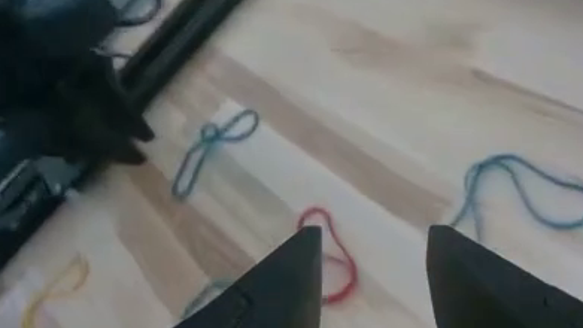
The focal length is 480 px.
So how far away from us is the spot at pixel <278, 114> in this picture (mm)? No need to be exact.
457 millimetres.
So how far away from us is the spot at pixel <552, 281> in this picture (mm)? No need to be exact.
272 millimetres.
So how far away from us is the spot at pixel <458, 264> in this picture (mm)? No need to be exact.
84 millimetres.
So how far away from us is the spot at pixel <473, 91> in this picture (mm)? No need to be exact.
359 millimetres.
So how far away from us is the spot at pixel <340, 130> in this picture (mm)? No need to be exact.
409 millimetres.
